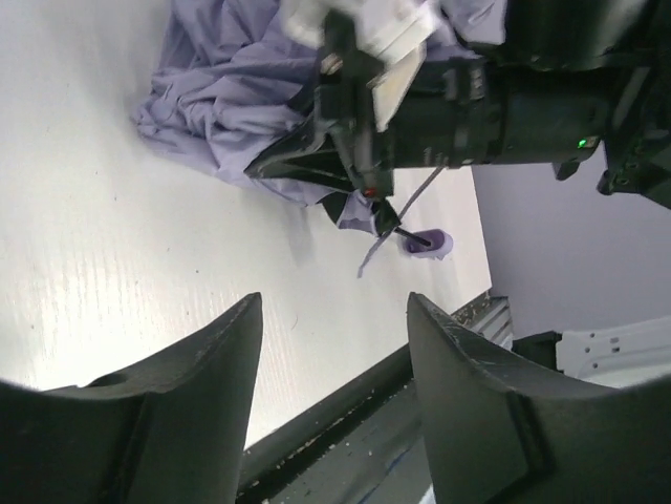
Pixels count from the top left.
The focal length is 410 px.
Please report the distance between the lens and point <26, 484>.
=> 1.7 in.
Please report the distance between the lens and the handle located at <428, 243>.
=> 18.5 in.
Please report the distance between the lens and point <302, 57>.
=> 10.2 in.
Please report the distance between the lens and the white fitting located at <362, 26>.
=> 5.6 in.
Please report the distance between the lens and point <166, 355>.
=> 3.6 in.
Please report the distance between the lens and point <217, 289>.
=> 10.6 in.
